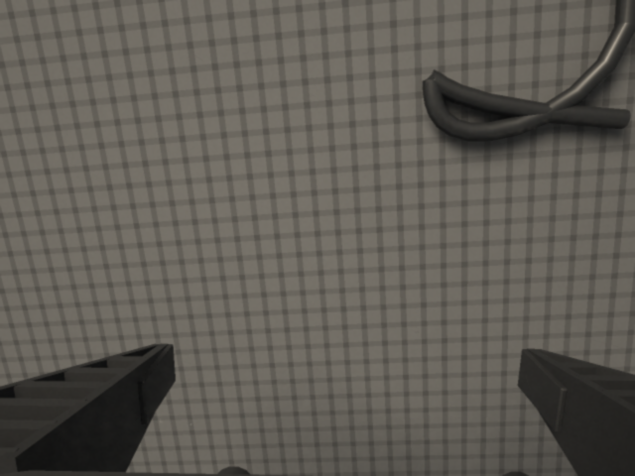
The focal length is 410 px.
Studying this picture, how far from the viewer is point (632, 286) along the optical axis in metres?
0.162

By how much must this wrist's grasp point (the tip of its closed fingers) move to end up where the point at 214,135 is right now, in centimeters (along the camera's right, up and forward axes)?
(-4.8, 7.4, 4.8)

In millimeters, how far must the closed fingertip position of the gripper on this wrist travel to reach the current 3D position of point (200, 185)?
94

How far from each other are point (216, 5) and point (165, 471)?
206mm

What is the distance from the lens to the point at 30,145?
16.4 cm

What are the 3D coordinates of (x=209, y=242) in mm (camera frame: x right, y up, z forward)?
(-44, -2, 169)

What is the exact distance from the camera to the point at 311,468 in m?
0.192

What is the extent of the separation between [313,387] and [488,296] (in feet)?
0.278

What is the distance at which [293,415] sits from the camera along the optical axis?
186 millimetres

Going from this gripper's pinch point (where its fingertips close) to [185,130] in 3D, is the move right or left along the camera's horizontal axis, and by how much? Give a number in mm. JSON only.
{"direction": "left", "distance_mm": 59}

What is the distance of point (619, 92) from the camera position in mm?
146

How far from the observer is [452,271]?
165 millimetres

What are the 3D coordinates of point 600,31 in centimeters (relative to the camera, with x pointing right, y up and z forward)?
(9.8, 7.2, 14.2)

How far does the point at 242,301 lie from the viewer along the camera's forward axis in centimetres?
17.4

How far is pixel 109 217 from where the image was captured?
16.9cm

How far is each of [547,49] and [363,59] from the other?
0.065 meters

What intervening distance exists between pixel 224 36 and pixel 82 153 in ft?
0.240

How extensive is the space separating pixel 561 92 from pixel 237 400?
0.181 metres

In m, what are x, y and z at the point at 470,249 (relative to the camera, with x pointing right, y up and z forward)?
(0.061, -0.005, 0.163)

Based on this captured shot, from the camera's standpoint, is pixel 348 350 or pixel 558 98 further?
pixel 348 350

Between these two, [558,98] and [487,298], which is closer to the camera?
[558,98]

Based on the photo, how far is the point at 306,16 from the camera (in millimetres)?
147

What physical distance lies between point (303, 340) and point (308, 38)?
0.120 metres
